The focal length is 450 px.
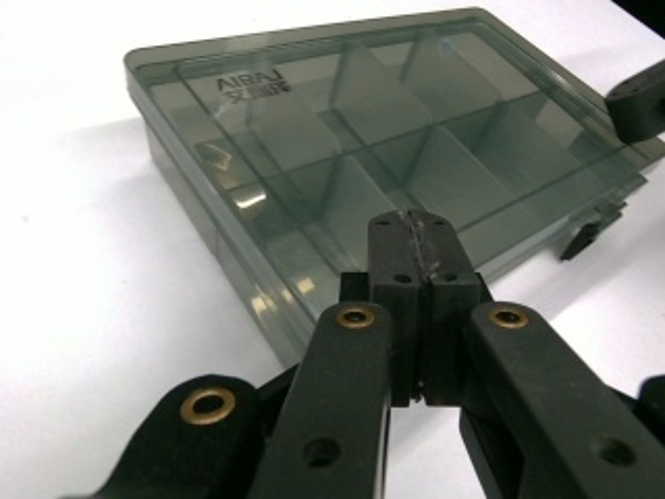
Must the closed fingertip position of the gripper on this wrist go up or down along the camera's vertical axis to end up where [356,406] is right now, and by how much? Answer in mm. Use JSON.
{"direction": "down", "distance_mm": 17}

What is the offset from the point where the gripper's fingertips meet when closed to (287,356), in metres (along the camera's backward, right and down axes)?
(-0.043, -0.035, 0.034)

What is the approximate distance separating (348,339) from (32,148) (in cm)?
18.3

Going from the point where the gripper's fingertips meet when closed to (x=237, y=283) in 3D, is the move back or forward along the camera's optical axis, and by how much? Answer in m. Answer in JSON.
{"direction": "forward", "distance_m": 0.057}

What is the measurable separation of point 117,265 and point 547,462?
16.0 cm

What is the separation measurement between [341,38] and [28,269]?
0.158 metres

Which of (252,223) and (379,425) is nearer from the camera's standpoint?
(379,425)

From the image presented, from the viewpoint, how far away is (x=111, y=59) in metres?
0.232

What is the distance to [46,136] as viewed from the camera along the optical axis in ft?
0.647

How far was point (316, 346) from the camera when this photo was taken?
66 mm

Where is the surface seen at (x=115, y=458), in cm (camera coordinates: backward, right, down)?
(-13.5, -6.2, 6.0)

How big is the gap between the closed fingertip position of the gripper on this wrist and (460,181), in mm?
87

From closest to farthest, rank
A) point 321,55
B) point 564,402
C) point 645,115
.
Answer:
1. point 564,402
2. point 645,115
3. point 321,55

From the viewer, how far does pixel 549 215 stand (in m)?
0.158

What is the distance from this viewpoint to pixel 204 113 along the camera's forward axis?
16.4cm

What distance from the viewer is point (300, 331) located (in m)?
0.121

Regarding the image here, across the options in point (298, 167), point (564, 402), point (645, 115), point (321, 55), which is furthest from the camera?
point (321, 55)

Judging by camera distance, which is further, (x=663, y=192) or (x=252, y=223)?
(x=663, y=192)

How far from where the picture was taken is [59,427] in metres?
0.138

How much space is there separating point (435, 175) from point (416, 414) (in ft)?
0.328

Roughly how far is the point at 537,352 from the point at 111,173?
0.600 feet

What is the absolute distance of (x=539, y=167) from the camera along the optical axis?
202 millimetres

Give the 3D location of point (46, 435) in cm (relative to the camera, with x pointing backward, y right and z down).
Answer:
(-13.6, -8.1, 5.3)

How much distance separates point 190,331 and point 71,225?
0.062 metres

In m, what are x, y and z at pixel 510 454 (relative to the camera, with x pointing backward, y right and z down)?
(-0.063, 0.026, 0.030)

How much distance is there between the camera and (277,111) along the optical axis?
0.172m
